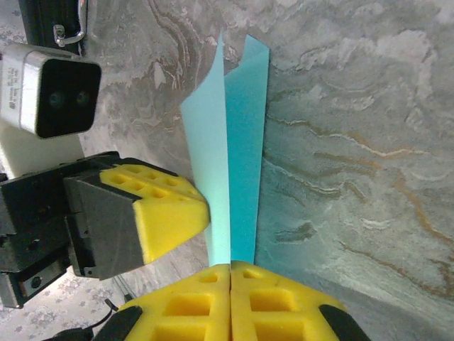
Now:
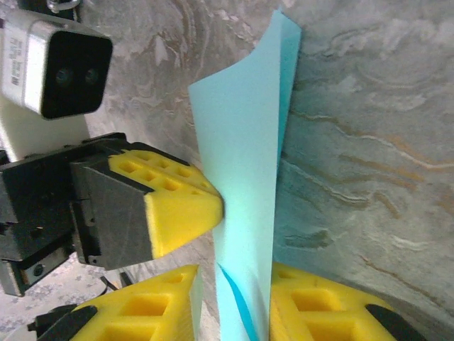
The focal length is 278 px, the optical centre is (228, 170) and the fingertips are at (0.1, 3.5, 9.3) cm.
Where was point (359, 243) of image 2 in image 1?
[337, 229]
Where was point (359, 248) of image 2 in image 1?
[337, 234]
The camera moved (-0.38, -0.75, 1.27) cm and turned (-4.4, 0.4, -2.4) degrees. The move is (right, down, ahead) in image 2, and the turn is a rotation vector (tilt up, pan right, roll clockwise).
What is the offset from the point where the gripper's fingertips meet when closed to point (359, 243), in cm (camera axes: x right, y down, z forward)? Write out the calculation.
In image 1: (337, 229)
Lens distortion: small
Corrected for the turn = (337, 229) rotated by (4.4, -0.4, 2.4) degrees = (331, 211)
Shift in y = 211 - 243 = -32 px
Pixels from centre = 211 - 170 = 41 px
Depth = (focal length × move down - pixels from centre × move ahead) / shift = (278 × (-0.75) - 41 × 1.27) / (-32) = (-208.5 - 52.07) / (-32) = -260.57 / (-32) = 8.1 cm
Right of the camera = (x - centre x) × depth / focal length = (359 - 228) × 8.1 / 278 = 3.8 cm
Down from the camera = (y - centre y) × depth / focal length = (243 - 170) × 8.1 / 278 = 2.1 cm
Offset = (right, down, depth) - fingertips = (3.8, 2.1, 8.1) - (0.1, 3.5, 9.3) = (3.7, -1.4, -1.2) cm
If I closed now, would that point be between the fingertips? maybe
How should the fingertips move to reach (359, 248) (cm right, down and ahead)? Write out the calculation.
In image 1: (337, 234)
Lens distortion: small
Corrected for the turn = (337, 234) rotated by (4.4, -0.4, 2.4) degrees = (331, 216)
Shift in y = 216 - 248 = -32 px
Pixels from centre = 216 - 170 = 46 px
Depth = (focal length × move down - pixels from centre × move ahead) / shift = (278 × (-0.75) - 46 × 1.27) / (-32) = (-208.5 - 58.42) / (-32) = -266.92 / (-32) = 8.3 cm
Right of the camera = (x - centre x) × depth / focal length = (359 - 228) × 8.3 / 278 = 3.9 cm
Down from the camera = (y - centre y) × depth / focal length = (248 - 170) × 8.3 / 278 = 2.3 cm
Offset = (right, down, depth) - fingertips = (3.9, 2.3, 8.3) - (0.1, 3.5, 9.3) = (3.8, -1.2, -1.0) cm
If I closed now, would that point be between the fingertips? maybe
